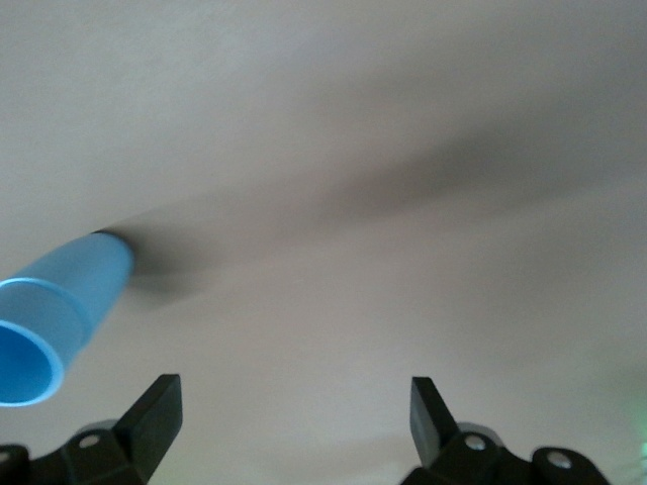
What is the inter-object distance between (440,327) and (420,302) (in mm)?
43

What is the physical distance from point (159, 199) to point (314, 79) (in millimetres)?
181

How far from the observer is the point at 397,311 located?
0.419m

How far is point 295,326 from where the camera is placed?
43.1 centimetres

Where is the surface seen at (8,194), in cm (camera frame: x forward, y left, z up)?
(36.6, 30.0, 4.7)

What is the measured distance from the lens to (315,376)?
18.25 inches

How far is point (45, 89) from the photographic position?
0.323m

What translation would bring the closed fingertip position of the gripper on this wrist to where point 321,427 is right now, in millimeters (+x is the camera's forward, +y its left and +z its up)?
(341, -5, -179)

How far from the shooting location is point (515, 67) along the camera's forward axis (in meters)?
0.309

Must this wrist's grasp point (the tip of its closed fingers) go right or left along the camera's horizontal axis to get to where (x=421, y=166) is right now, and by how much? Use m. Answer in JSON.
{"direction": "right", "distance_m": 0.095}

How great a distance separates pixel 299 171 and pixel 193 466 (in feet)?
1.497

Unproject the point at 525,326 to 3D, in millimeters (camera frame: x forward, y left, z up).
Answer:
(426, -218, -91)

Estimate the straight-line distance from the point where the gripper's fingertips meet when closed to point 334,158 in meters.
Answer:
0.227

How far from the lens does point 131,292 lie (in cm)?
41.4

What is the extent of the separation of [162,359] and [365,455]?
0.298 metres

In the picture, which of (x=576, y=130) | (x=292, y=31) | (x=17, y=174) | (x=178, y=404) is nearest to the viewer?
(x=178, y=404)

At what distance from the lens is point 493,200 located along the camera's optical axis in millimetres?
360

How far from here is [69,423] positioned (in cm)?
51.0

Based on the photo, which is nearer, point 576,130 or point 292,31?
point 292,31

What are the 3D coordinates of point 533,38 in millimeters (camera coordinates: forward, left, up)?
(300, -160, 159)

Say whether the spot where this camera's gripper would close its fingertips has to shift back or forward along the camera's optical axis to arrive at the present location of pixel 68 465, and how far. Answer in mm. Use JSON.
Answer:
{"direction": "back", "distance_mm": 67}

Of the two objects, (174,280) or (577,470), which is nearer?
(577,470)

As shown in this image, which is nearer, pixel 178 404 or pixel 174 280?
pixel 178 404

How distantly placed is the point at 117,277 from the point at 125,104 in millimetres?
152

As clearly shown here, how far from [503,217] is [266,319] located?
0.864 feet

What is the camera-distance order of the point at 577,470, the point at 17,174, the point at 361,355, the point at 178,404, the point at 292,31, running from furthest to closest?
the point at 361,355 → the point at 17,174 → the point at 292,31 → the point at 178,404 → the point at 577,470

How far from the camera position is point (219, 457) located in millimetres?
536
